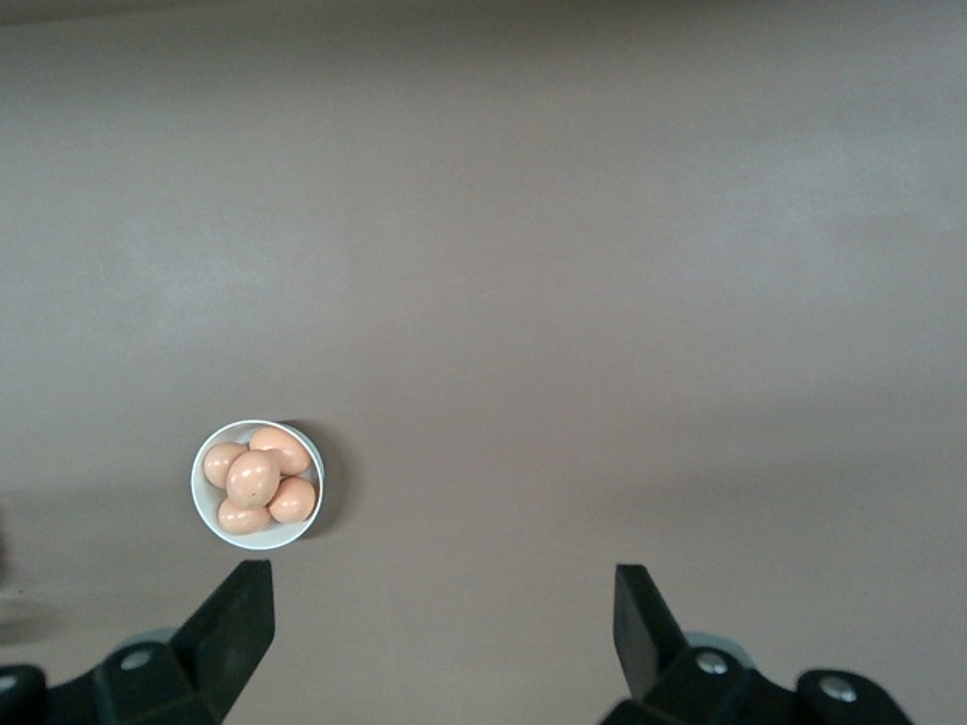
Looking at this shot, are the fingertips on the left side of the bowl at [277, 535]?
1. Yes 2. No
2. No
Relative to the gripper, is the brown egg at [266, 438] on the left side?
1. No 2. Yes
2. Yes
